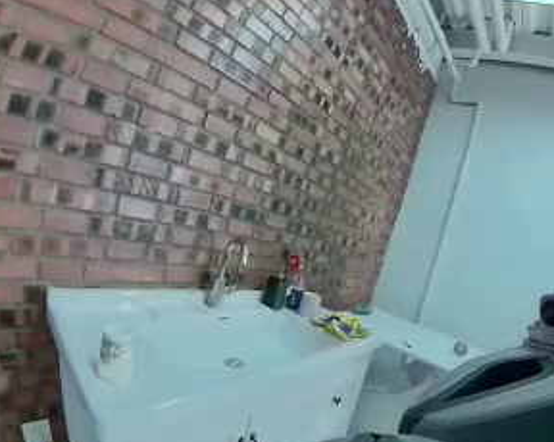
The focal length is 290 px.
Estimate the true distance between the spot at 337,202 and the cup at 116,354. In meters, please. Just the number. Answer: 1.24
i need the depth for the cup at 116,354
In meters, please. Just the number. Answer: 0.51
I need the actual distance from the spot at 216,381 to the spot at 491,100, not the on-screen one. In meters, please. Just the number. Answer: 2.38
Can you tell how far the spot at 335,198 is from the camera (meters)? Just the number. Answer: 1.51
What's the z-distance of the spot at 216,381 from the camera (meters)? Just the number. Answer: 0.63
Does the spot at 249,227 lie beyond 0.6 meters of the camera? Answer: Yes
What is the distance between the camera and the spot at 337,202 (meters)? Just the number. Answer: 1.53
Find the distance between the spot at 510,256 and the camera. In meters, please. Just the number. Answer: 1.44
